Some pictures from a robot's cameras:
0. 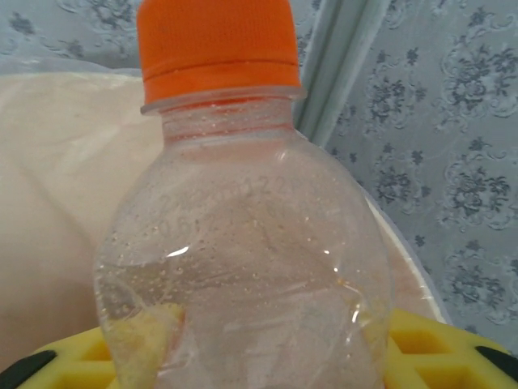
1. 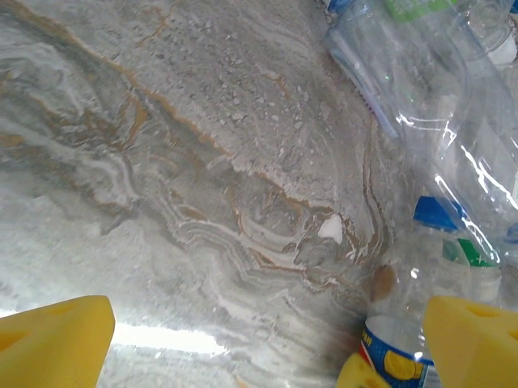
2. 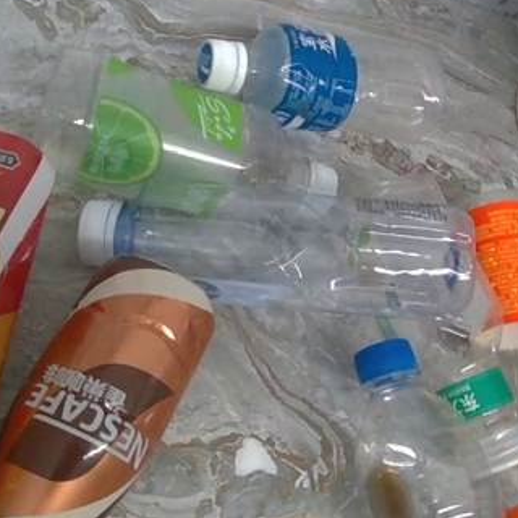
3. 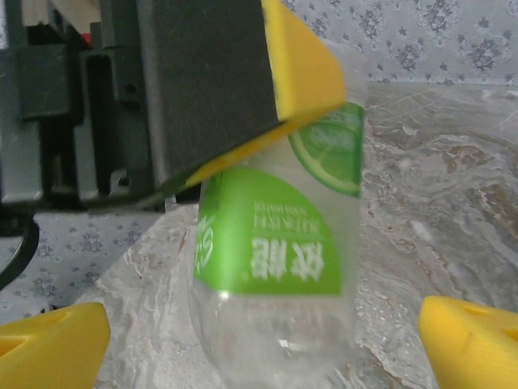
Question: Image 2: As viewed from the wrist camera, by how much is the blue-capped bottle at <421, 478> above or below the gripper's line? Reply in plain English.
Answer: Just 15.4 cm down.

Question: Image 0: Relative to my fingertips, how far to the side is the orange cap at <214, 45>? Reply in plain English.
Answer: 1.2 cm to the left, roughly.

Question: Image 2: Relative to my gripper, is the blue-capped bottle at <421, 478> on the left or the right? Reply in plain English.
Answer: Right for the blue-capped bottle at <421, 478>.

